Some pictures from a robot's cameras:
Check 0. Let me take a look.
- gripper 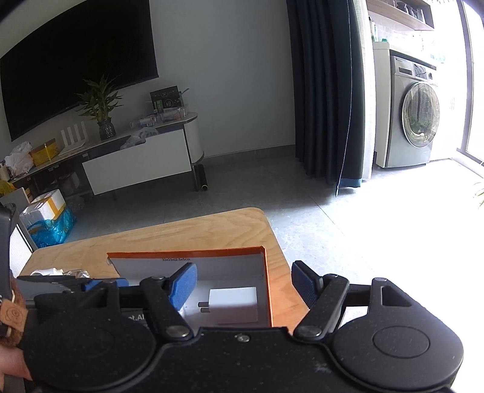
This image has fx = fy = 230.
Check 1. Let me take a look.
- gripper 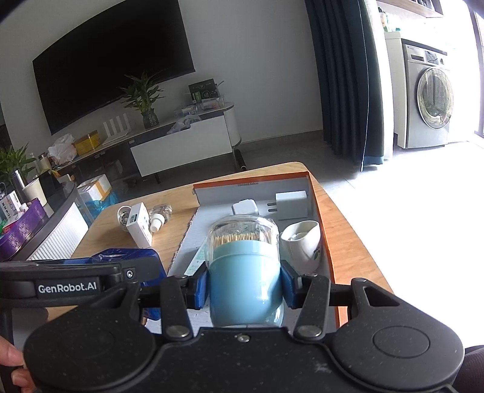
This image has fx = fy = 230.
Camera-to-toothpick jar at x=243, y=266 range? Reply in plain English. The camera sees the toothpick jar at x=243, y=266 at a depth of 0.107 m.
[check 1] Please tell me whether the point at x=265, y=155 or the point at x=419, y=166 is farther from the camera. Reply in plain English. Measured from the camera, the farther of the point at x=265, y=155 and the point at x=419, y=166 is the point at x=265, y=155.
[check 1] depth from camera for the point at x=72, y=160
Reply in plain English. The point at x=72, y=160 is at a depth of 1.320 m.
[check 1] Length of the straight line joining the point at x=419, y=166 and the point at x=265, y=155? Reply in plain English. In the real scene, the point at x=419, y=166 and the point at x=265, y=155 are separated by 1.121 m, point to point.
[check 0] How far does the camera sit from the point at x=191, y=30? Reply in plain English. The estimated depth of the point at x=191, y=30 from the camera is 1.055 m.
